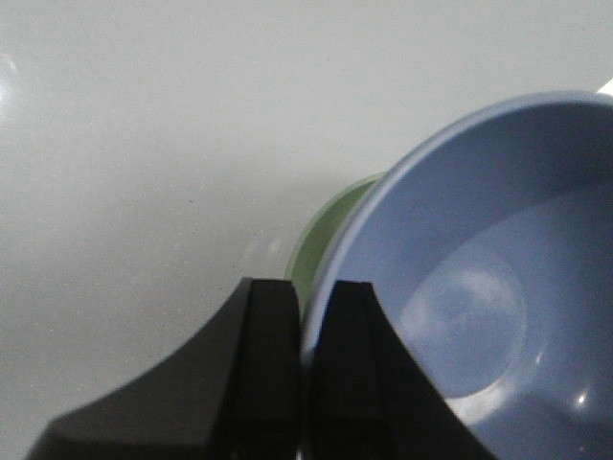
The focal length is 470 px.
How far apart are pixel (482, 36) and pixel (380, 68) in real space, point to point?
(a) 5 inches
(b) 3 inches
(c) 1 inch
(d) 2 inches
(b)
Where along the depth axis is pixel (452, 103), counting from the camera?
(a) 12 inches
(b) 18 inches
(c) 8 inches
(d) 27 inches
(a)
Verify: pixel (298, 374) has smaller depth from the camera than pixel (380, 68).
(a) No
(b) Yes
(b)
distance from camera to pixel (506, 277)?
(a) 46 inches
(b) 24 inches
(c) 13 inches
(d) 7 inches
(d)
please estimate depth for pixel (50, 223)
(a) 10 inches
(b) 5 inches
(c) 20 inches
(a)
